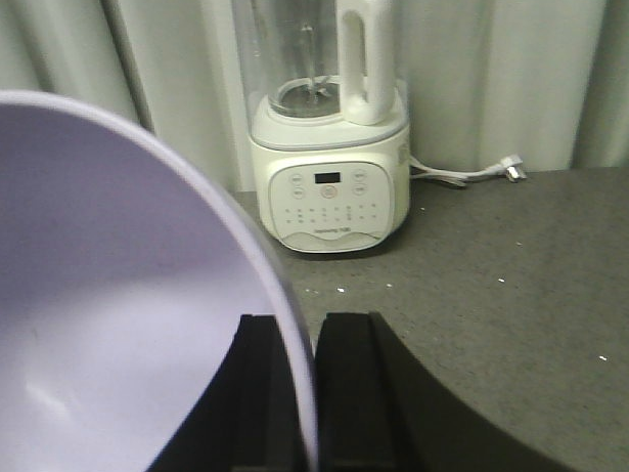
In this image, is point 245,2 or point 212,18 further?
point 212,18

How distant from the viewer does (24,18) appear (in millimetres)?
702

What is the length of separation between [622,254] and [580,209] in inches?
3.74

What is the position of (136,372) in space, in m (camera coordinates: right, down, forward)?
(-0.056, 0.042, 0.160)

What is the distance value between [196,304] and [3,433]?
0.07 metres

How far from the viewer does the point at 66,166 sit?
0.13 m

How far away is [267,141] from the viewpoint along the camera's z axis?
58.6cm

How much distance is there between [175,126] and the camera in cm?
76.2

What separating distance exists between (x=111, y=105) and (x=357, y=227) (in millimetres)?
411

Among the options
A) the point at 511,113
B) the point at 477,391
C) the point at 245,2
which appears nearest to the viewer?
the point at 477,391

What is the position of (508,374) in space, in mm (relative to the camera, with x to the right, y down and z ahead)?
(191, 136, 509)

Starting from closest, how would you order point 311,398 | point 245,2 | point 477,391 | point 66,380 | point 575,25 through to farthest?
point 311,398, point 66,380, point 477,391, point 245,2, point 575,25

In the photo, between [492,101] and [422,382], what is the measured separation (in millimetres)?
726

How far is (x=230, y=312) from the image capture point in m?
0.15

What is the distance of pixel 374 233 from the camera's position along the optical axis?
631 millimetres

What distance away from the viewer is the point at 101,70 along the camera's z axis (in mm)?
713

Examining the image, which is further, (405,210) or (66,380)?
(405,210)

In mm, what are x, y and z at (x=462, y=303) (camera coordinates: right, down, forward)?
(170, 77, 586)

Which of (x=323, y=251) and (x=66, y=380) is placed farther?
(x=323, y=251)

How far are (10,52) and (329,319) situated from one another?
2.592 feet

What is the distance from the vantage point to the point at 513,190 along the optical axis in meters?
0.74

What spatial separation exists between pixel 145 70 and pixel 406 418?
2.389 ft

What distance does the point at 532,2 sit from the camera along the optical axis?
649 millimetres
